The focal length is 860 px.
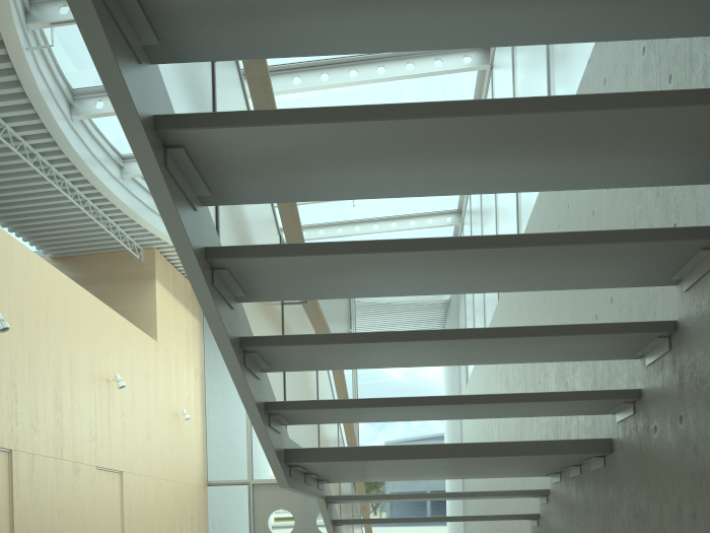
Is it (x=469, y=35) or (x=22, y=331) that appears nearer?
(x=469, y=35)

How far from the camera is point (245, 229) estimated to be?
3.51 metres

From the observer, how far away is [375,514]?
15.2 m

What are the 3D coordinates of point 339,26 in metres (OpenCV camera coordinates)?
(-0.03, -0.51, 2.16)

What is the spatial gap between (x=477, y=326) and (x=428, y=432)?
4.13 metres

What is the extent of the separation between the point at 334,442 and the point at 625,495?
349cm

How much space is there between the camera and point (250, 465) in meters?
15.6

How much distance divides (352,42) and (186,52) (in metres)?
0.39

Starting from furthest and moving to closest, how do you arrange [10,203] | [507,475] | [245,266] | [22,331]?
[10,203] > [22,331] > [507,475] > [245,266]

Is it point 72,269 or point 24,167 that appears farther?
point 72,269

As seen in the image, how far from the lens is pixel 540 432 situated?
6.04m

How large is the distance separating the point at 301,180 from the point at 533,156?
24.6 inches

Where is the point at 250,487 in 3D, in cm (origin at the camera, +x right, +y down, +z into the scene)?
(-195, 394, 1546)

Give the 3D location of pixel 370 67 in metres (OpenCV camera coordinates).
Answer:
(0.17, -1.98, 10.02)

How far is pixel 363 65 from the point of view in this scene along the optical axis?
10.0m

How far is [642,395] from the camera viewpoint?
11.1ft

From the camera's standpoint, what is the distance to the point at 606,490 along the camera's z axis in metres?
3.95

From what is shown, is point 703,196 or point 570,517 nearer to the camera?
point 703,196

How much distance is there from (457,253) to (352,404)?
1.06 metres

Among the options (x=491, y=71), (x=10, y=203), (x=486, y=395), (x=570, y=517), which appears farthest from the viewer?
(x=10, y=203)

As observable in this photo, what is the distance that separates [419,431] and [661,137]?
13663 mm

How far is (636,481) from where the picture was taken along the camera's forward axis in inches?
135

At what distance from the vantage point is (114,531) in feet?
34.7
